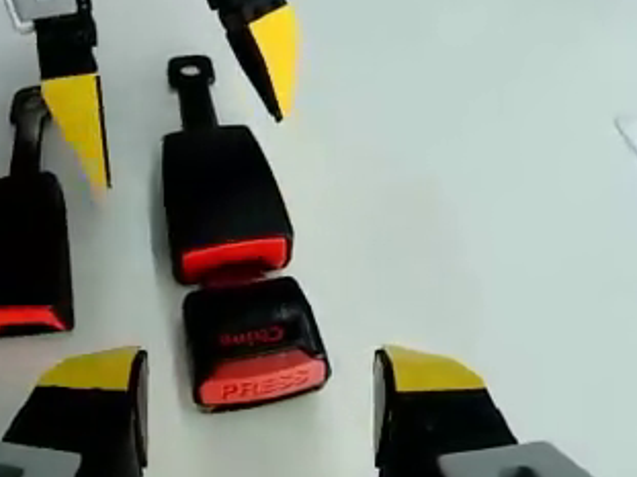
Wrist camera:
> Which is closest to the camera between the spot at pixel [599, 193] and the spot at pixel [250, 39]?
the spot at pixel [250, 39]
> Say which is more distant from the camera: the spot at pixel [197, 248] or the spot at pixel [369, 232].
the spot at pixel [369, 232]
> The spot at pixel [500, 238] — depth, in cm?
23.5 centimetres
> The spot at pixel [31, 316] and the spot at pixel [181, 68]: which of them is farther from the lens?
the spot at pixel [181, 68]
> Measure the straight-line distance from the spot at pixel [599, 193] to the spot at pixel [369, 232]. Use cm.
19.7 centimetres
